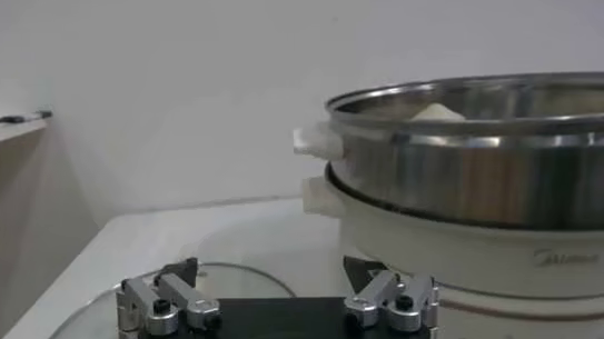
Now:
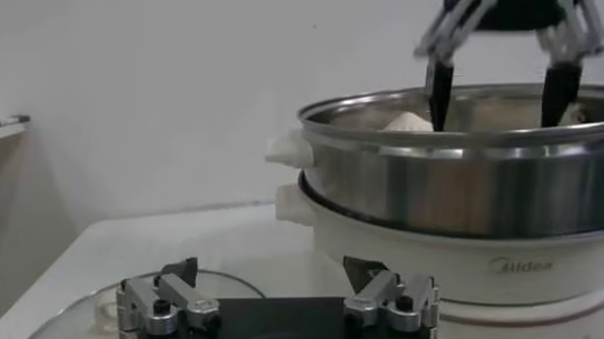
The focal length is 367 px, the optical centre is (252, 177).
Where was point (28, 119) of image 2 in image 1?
[50, 115]
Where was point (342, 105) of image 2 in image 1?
[369, 96]
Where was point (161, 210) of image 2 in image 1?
[181, 205]
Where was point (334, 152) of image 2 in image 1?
[363, 143]
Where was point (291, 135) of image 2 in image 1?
[319, 127]
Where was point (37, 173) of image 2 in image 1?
[59, 169]
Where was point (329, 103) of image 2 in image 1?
[357, 95]
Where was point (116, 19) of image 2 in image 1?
[136, 14]
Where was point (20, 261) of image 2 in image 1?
[42, 255]
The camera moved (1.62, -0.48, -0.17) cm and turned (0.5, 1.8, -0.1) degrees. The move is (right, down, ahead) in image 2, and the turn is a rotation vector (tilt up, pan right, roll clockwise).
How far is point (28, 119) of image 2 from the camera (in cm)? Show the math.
Same point in image 1: (50, 115)
Lens distortion: small
Corrected for the turn = (50, 115) rotated by (-0.5, -1.8, 0.1) degrees = (35, 117)
Shift in x = 35 - 28 = 7 px, too small to triangulate
Estimated depth ~ 69.1 cm
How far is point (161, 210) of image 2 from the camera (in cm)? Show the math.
Same point in image 1: (181, 205)
Lens distortion: small
Corrected for the turn = (181, 205) rotated by (-0.5, -1.8, 0.1) degrees = (169, 208)
Shift in x = 169 - 161 = 8 px, too small to triangulate
Estimated depth ~ 74.6 cm
